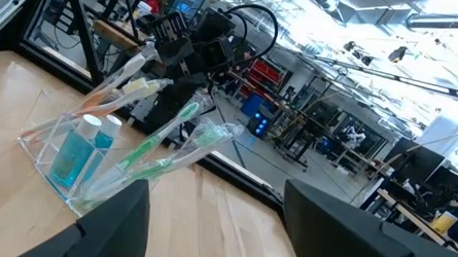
Operator: How far left/right must the TCP travel to sit in line with the cap located at column 90, row 124? [cm] Round it. Tell me briefly.
Robot: Close to 12cm to the left.
Operator: Moving forward 20cm along where it's aimed, does the hand stay short of the cap located at column 90, row 124?
Robot: Yes
